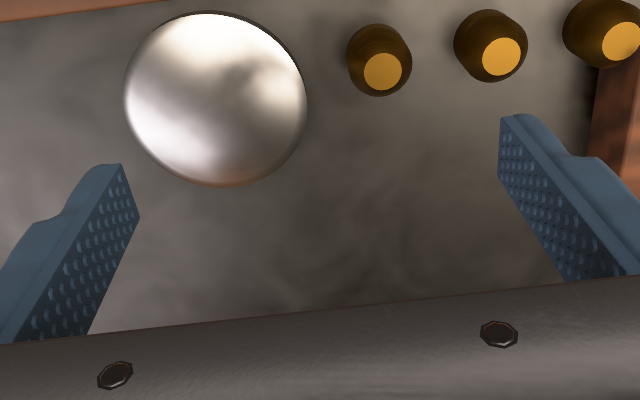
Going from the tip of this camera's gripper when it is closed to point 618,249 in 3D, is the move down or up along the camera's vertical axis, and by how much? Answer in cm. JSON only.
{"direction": "down", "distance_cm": 1.9}

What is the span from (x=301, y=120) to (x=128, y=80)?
0.081 metres

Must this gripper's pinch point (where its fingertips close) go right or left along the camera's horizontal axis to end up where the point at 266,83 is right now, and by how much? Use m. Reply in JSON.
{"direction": "left", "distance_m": 0.022}

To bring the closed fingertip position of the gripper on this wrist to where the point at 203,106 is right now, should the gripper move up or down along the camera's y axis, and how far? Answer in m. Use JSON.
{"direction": "up", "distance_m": 0.034}

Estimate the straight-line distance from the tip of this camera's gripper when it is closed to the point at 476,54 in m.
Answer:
0.109

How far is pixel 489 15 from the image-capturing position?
234 mm

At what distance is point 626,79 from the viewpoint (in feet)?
0.773

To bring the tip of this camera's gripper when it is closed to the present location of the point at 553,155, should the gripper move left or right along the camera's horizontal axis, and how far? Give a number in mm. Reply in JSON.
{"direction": "right", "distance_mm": 59}

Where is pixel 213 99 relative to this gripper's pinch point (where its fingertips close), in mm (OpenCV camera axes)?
(-47, -37, 87)

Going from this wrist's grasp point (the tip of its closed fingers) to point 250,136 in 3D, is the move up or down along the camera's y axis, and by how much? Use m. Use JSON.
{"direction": "up", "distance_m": 0.021}

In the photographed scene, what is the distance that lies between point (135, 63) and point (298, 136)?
0.081m

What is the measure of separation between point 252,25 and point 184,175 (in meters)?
0.082

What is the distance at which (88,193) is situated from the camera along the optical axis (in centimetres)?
14.4

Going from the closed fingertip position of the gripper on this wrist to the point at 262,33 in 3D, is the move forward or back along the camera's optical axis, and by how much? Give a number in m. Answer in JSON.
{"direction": "forward", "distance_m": 0.074}

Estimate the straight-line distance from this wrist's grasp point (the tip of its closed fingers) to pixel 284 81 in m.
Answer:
0.096

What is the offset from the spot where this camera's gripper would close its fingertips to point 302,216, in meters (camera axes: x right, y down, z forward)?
(-0.007, 0.018, 0.134)

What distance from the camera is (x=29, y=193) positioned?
28.5 cm

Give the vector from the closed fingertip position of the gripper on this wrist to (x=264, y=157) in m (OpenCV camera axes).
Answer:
(-0.025, -0.012, 0.103)

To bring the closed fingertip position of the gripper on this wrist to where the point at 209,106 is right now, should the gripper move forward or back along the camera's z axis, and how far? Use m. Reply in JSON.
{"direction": "forward", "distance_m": 0.089}

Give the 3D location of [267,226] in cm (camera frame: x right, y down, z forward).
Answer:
(-2.9, 1.5, 30.1)
